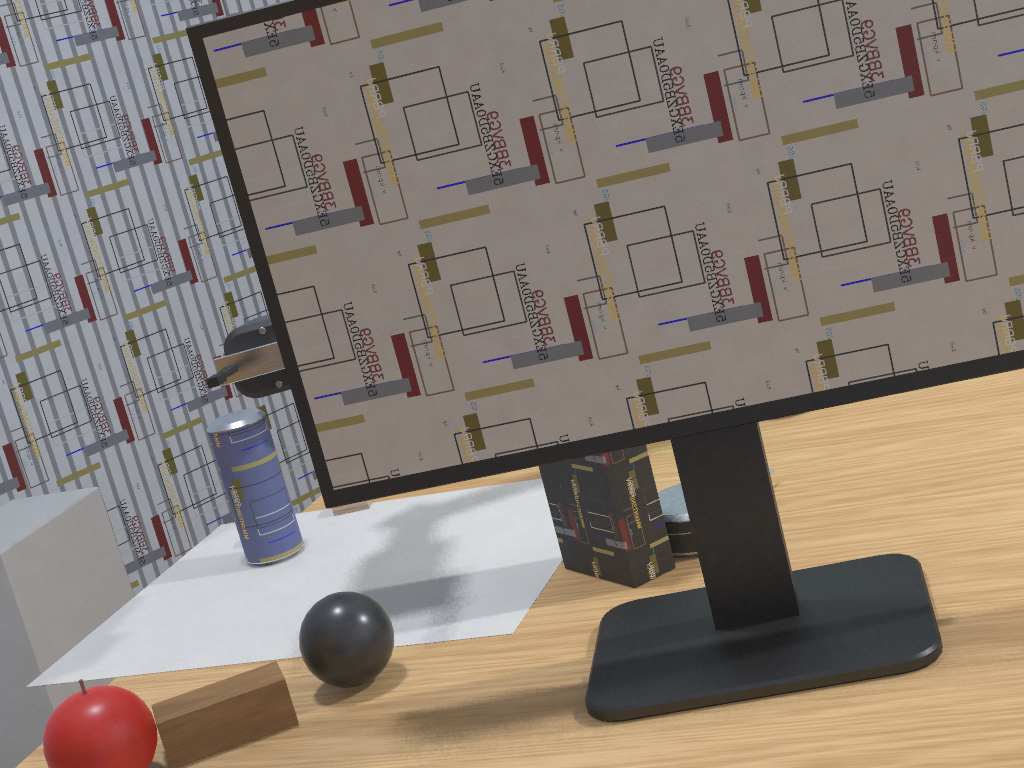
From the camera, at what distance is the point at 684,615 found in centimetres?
112.7

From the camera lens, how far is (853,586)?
1.10 meters

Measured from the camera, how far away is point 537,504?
1.47 metres

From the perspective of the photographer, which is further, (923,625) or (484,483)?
(484,483)

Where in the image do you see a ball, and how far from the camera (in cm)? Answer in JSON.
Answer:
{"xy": [346, 639], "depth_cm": 114.3}

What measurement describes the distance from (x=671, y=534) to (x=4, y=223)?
9.348ft

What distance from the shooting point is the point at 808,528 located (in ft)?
4.11

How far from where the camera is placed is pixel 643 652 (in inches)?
42.74

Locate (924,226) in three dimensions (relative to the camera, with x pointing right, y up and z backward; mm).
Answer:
(244, 93, -994)

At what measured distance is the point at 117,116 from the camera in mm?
3974

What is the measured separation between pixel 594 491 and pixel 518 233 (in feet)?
0.87

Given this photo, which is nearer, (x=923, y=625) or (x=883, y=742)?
(x=883, y=742)

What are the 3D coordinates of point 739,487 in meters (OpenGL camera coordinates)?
(0.144, -0.066, -1.063)

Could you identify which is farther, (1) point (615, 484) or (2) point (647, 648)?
(1) point (615, 484)

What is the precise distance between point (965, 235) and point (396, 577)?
58.4 centimetres

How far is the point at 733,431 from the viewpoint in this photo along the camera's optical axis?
1053mm

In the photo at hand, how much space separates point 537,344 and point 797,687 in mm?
261

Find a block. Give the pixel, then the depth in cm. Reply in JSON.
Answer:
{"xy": [224, 714], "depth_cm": 112.3}

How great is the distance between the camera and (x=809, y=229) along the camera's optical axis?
3.291ft
